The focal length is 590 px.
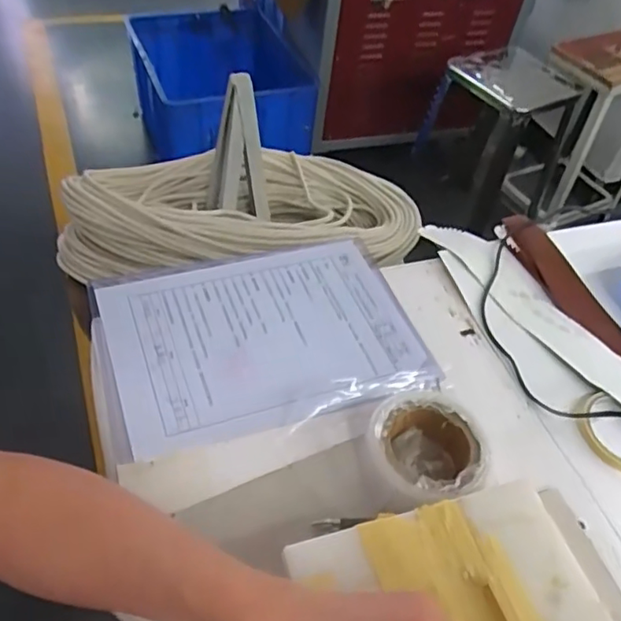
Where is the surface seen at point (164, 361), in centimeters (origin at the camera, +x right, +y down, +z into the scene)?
(-13.8, 4.8, 55.5)

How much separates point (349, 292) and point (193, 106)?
102.6cm

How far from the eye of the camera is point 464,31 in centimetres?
162.4

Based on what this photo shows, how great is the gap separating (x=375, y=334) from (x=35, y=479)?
34.1 centimetres

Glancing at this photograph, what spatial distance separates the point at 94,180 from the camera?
0.97m

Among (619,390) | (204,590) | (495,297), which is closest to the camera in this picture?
(204,590)

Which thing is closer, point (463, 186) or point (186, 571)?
point (186, 571)

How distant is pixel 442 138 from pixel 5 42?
1.83 metres

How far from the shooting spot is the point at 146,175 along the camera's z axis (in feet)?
3.33

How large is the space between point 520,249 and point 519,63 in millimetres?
1118

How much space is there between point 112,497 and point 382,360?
0.30 meters

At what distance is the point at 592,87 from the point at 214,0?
1.33 m

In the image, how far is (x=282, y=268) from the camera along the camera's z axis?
641mm

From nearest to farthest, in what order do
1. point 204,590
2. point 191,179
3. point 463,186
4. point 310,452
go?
point 204,590 < point 310,452 < point 191,179 < point 463,186

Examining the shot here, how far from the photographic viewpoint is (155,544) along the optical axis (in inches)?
14.11

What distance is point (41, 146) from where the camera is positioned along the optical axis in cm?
234.0

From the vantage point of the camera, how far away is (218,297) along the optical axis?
0.60m

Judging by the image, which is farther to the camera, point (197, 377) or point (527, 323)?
point (527, 323)

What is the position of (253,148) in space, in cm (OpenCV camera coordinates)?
(-9.5, -26.8, 96.7)

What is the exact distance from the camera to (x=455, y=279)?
65.8 centimetres

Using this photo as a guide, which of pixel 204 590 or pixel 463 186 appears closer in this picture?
pixel 204 590

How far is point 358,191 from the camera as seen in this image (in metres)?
1.06

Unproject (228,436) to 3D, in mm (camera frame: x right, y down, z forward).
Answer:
(-71, 110, 511)
